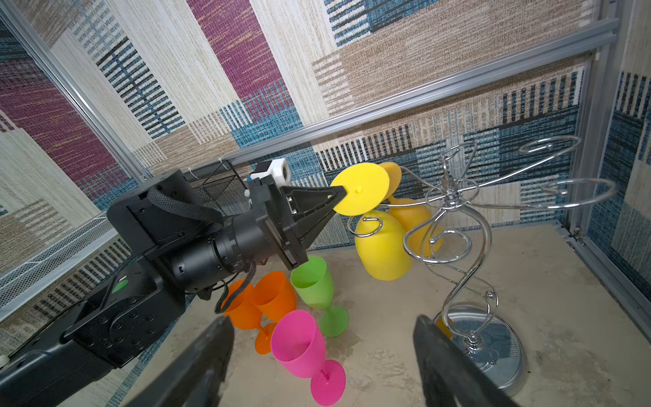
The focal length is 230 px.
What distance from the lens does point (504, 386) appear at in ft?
1.187

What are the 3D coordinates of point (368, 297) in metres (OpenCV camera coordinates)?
(0.118, 0.230, 0.587)

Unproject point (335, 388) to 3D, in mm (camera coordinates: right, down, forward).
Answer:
(27, 346, 453)

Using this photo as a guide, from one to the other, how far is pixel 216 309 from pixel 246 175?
50.0 centimetres

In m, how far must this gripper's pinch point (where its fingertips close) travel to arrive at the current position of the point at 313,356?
0.337

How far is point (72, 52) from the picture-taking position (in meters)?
0.617

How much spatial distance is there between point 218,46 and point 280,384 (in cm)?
71.8

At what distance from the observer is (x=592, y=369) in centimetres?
34.7

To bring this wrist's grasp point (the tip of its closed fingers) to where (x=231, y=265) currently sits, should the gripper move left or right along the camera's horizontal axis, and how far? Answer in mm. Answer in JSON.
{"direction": "left", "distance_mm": 100}

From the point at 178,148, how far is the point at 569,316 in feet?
3.304

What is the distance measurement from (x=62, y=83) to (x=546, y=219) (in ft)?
4.479

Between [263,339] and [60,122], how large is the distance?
2.670 ft

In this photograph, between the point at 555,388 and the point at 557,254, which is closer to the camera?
the point at 555,388

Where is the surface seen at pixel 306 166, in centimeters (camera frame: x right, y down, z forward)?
(-4.5, -9.3, 66.5)

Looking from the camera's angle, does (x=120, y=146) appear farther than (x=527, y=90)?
Yes

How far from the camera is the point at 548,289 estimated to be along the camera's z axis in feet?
1.470

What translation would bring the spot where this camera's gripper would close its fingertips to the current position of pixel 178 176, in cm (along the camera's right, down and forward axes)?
(-14.4, -7.3, 13.2)

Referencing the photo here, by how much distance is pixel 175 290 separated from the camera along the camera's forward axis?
0.234 meters

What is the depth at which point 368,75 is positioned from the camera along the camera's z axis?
496mm

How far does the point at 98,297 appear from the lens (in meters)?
0.231

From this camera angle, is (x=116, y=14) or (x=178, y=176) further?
(x=116, y=14)

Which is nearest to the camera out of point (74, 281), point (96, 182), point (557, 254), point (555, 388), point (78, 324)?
point (78, 324)

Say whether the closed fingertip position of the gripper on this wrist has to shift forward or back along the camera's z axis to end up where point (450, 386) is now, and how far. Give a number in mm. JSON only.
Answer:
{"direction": "back", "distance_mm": 24}

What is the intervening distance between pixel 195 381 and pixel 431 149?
23.83 inches

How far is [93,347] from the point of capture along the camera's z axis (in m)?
0.207

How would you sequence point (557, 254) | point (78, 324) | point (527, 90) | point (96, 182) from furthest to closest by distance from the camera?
point (96, 182)
point (557, 254)
point (527, 90)
point (78, 324)

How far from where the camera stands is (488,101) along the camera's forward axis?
1.570ft
